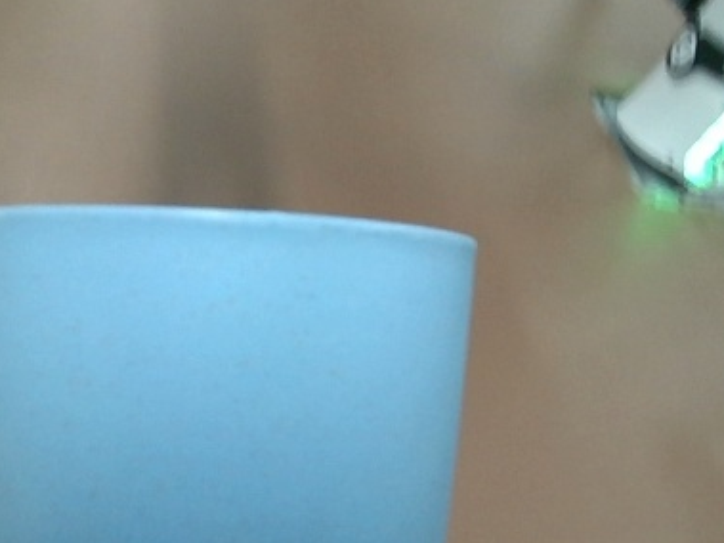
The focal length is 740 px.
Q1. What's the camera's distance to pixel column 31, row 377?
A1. 9.0 centimeters.

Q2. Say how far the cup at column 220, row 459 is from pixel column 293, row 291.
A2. 2.3 centimeters.

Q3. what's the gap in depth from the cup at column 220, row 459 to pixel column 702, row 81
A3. 79.2 centimeters.

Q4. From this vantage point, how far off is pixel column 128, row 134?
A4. 68.2 centimeters.

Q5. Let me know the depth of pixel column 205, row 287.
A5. 8.7 centimeters.

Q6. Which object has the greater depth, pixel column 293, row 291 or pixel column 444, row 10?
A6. Pixel column 444, row 10.

